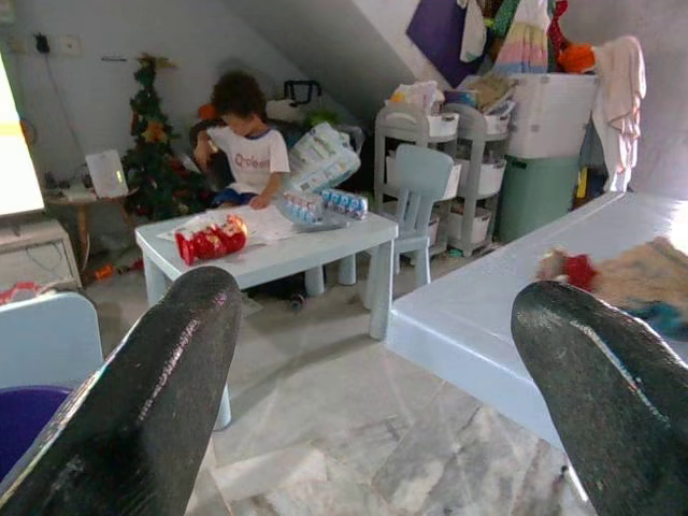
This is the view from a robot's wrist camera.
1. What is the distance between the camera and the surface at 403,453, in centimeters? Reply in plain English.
Along the camera's viewing axis, the surface at 403,453 is 114.0 cm out.
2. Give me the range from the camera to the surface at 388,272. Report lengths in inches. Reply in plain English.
The distance from the camera to the surface at 388,272 is 59.4 in.
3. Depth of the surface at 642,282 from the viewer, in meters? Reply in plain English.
The surface at 642,282 lies at roughly 0.407 m from the camera.
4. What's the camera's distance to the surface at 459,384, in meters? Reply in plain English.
The camera sees the surface at 459,384 at a depth of 0.354 m.
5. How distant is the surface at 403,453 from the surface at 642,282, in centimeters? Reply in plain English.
In the real scene, the surface at 642,282 and the surface at 403,453 are separated by 89.0 cm, point to point.
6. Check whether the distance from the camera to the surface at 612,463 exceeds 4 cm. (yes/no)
Yes.
